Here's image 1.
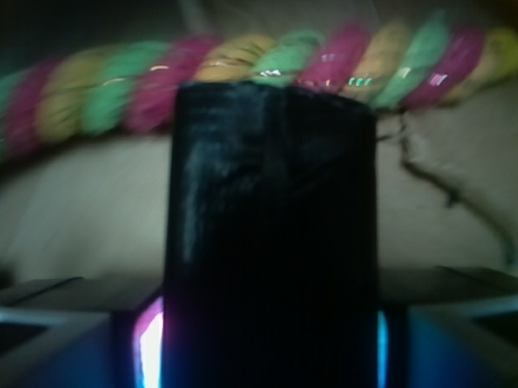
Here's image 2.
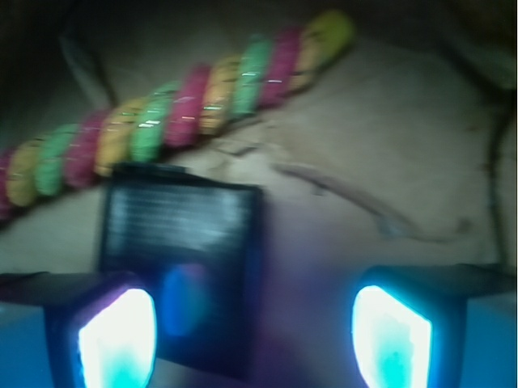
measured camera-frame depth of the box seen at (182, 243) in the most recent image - 65 mm
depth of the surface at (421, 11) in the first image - 77 mm
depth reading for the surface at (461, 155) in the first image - 78 mm
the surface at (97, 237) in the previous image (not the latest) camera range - 75 mm
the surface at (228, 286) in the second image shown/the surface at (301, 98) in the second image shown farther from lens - the surface at (301, 98) in the second image shown
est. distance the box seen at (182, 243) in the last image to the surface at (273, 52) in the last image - 59 mm
